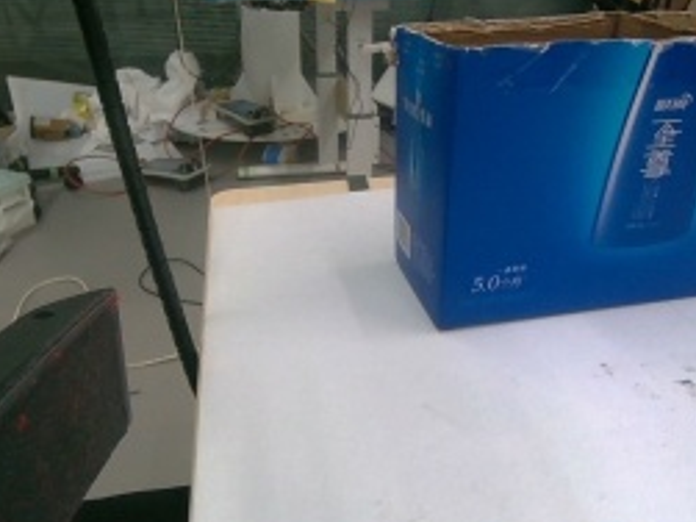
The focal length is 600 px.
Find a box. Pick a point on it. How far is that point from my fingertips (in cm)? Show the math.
Where the fingertips would meet: at (404, 320), depth ≈ 11.2 cm
Box: at (616, 137), depth ≈ 34.0 cm
Forward = object depth - fingertip depth = 34.0 - 11.2 = 22.8 cm
Right of the fingertips ≈ 13.9 cm
Down from the fingertips ≈ -8.7 cm
Distance = √(forward² + right² + down²) = √(22.8² + 13.9² + (-8.7)²) = 28.1 cm
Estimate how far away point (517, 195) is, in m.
0.349
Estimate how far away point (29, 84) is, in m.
2.949
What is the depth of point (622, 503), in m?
0.264
